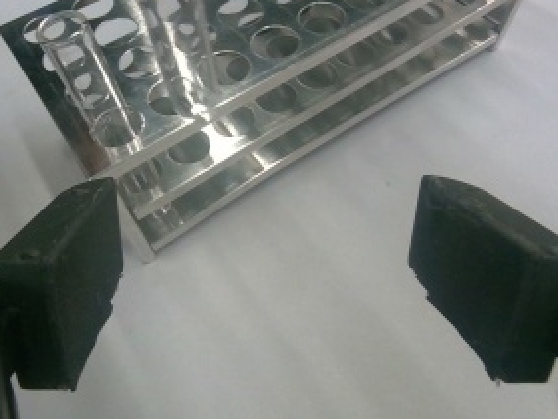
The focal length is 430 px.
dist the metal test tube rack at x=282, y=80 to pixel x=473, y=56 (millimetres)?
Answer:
The segment joining the metal test tube rack at x=282, y=80 and pixel x=473, y=56 has a length of 161 millimetres.
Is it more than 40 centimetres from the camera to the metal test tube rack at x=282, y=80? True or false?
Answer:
false
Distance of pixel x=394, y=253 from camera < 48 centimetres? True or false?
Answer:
true
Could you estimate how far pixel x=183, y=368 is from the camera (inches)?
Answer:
The z-distance from the camera to pixel x=183, y=368 is 7.0 inches.
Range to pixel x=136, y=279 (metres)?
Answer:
In camera coordinates, pixel x=136, y=279 has a depth of 0.197 metres.
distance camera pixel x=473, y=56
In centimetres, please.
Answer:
The camera is separated from pixel x=473, y=56 by 27.1 centimetres.
